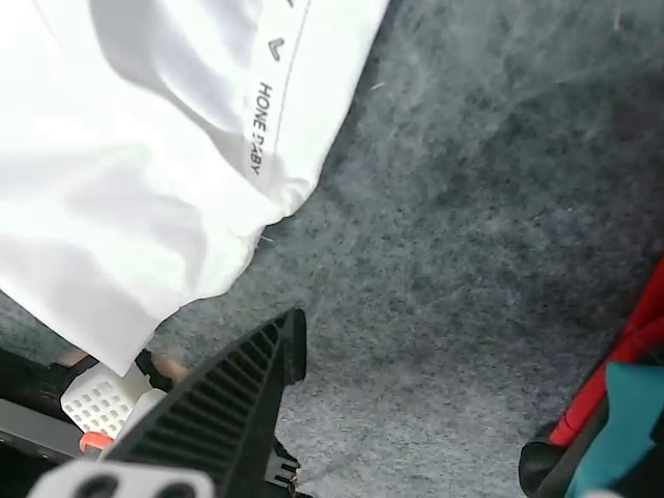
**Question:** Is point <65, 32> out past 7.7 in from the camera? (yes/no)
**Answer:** No

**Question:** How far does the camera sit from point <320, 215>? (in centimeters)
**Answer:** 15.6 cm

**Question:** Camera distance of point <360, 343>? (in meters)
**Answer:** 0.193 m

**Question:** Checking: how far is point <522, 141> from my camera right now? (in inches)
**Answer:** 5.0 in

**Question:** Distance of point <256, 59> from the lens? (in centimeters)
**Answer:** 12.4 cm

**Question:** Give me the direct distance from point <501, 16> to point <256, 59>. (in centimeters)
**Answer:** 6.2 cm

